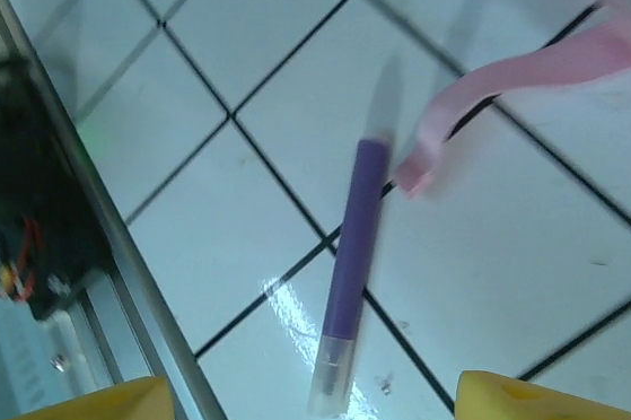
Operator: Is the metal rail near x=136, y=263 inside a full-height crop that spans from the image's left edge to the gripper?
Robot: Yes.
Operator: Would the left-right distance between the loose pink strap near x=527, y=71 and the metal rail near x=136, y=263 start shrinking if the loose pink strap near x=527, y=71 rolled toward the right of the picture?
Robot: No.
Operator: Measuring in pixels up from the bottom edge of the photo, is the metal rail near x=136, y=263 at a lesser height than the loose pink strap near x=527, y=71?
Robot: Yes.
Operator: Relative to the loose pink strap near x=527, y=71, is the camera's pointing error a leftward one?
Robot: Yes.
